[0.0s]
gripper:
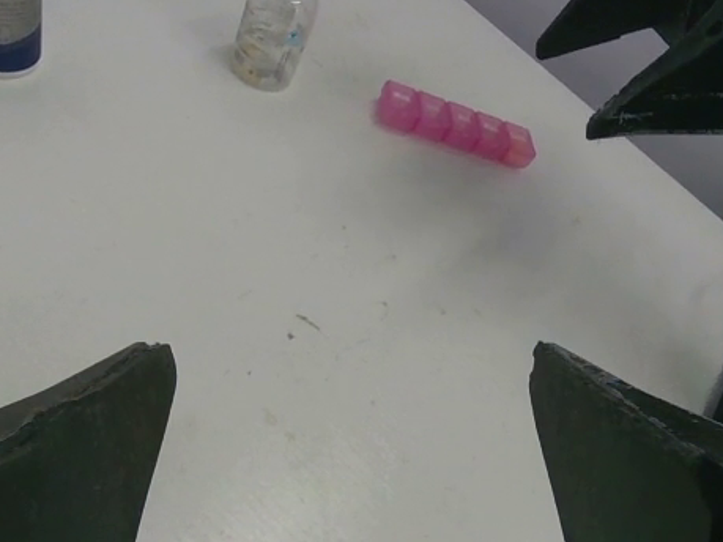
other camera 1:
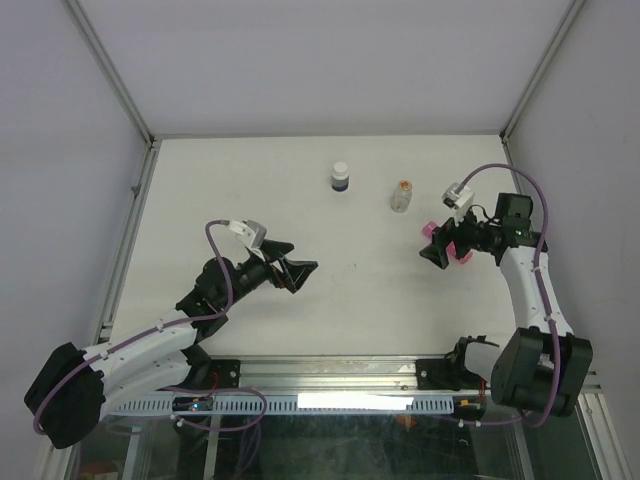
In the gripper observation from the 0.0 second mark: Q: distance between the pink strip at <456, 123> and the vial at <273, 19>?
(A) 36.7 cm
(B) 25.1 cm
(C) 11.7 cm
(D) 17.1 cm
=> D
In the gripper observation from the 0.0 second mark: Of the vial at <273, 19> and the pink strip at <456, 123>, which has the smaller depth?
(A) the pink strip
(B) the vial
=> B
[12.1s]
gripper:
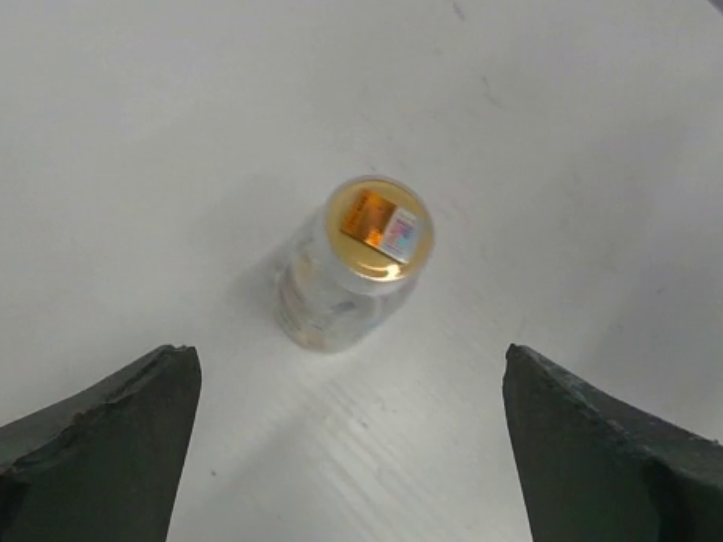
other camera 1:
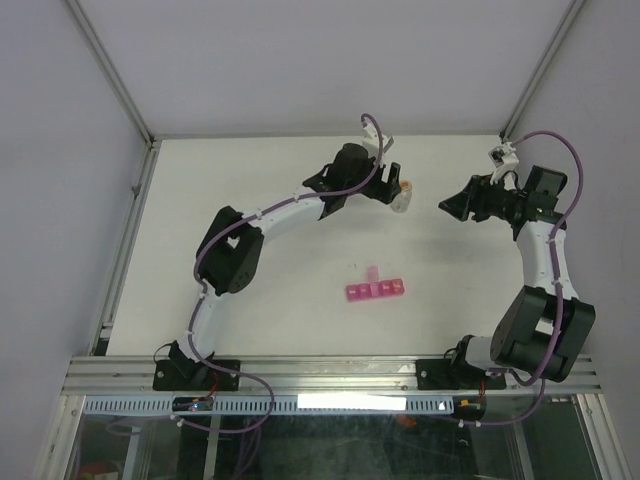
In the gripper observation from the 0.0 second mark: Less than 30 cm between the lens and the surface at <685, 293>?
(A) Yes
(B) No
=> B
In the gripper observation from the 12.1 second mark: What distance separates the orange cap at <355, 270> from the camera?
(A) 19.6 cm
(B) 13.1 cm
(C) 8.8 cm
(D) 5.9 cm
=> A
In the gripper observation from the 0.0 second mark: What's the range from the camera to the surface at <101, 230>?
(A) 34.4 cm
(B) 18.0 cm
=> A
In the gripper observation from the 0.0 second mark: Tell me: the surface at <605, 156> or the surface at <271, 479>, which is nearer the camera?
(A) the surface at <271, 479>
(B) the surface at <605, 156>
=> A
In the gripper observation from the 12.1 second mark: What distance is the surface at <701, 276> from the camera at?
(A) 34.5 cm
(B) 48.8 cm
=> A
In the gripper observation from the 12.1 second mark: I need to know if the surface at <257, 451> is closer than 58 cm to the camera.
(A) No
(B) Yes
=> B
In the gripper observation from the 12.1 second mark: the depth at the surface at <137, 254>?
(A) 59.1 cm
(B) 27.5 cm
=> B
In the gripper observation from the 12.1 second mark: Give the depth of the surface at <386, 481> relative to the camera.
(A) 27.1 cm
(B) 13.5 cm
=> A
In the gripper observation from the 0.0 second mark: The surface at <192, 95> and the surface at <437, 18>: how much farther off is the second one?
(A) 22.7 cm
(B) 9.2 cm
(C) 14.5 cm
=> A
